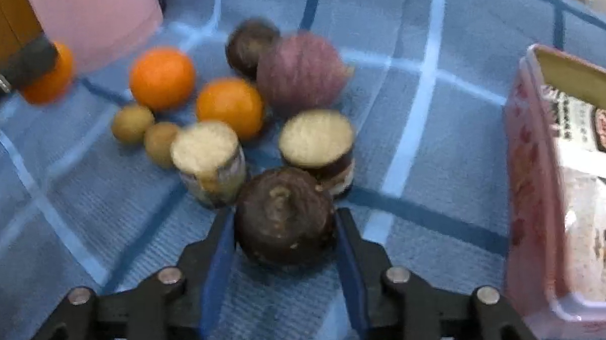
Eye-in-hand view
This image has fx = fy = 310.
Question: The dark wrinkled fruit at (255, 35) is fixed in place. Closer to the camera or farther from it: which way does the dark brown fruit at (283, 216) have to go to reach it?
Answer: farther

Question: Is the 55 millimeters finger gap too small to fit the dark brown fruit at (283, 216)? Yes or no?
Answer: No

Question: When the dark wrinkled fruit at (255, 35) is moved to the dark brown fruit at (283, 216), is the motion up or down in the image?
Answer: down

